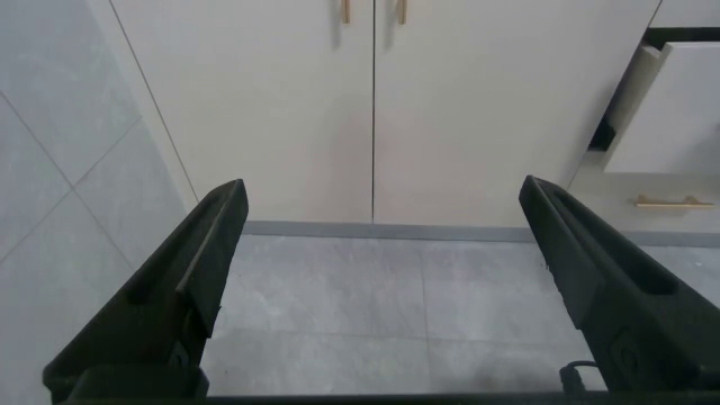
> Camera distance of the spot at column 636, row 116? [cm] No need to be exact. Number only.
63
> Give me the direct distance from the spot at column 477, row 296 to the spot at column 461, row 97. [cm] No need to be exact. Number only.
48
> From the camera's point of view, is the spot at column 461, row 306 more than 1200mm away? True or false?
false
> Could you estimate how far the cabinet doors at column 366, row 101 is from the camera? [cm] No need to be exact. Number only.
66
